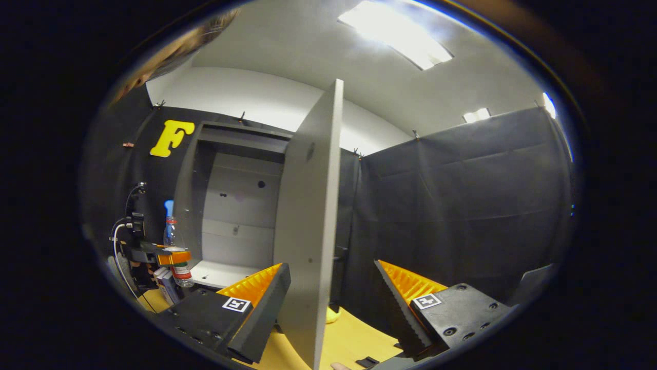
Relative to the camera, pixel column 353, row 197 sits at a depth of 133.0 centimetres.
The range from the camera to pixel column 364, row 194 is 127.3 centimetres.
The camera sees pixel column 208, row 118 at a depth of 76.6 centimetres.
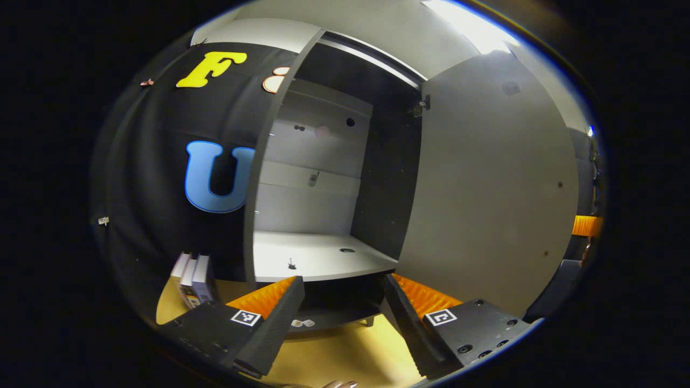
Relative to the camera, the door at pixel column 485, row 188 sits at a depth of 24.1 centimetres.
The range from the camera to the cabinet at pixel column 323, row 177 is 58.5 centimetres.
The camera sees the shelf at pixel column 318, row 258 at a depth of 38.6 centimetres.
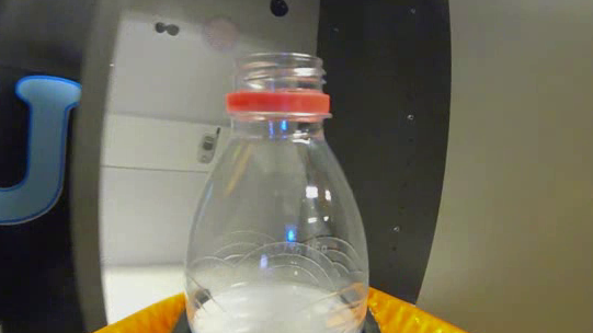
Relative to the camera, the bottle at pixel column 277, row 251 sits at a depth of 9.2 centimetres.
The range from the camera to pixel column 83, row 89 is 13.6 centimetres.
The camera sees pixel column 377, row 182 at a depth of 47.7 centimetres.
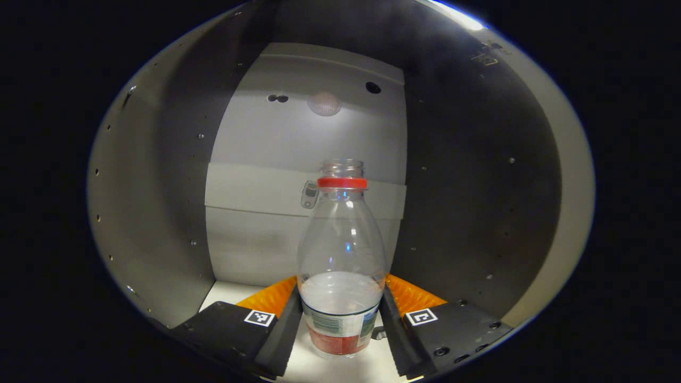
Relative to the camera, pixel column 392, row 94 sits at a depth of 31.7 centimetres.
The range from the camera to pixel column 476, row 214 is 16.4 centimetres.
The camera sees pixel column 252, row 168 at a depth of 23.7 centimetres.
